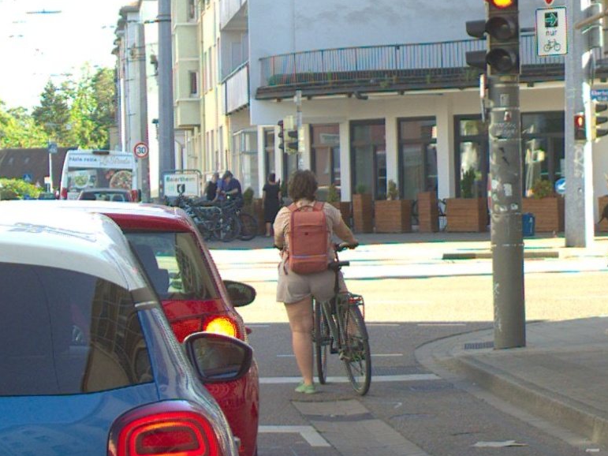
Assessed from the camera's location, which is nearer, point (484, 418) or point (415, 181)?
point (484, 418)

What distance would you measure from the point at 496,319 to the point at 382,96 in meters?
45.1

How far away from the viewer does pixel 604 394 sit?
17.9m

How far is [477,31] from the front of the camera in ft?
244

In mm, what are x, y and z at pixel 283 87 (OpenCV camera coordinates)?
(-565, -3810, 73957)

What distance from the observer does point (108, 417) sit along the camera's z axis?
5.78 metres

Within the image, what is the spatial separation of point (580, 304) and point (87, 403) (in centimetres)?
2568

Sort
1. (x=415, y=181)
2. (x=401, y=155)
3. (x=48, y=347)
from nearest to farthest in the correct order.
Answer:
(x=48, y=347) < (x=415, y=181) < (x=401, y=155)

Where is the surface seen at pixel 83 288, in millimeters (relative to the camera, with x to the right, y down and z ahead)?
(-495, 134, 6037)

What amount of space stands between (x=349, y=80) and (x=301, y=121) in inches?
172

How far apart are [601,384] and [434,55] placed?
55.9 m

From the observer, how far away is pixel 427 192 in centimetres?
7228

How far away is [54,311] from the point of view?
5862 millimetres

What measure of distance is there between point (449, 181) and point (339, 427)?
177ft

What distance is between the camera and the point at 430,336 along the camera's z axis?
1037 inches

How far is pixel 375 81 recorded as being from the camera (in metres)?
69.0

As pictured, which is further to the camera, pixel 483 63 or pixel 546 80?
pixel 483 63

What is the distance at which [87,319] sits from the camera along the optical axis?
228 inches

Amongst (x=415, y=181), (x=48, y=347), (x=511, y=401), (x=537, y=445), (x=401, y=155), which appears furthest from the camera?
(x=401, y=155)

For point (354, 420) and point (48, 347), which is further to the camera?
point (354, 420)

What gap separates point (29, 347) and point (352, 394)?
576 inches

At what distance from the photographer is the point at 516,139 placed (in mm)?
69911

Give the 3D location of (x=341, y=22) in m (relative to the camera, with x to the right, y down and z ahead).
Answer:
(1.04, -5.57, 73.93)
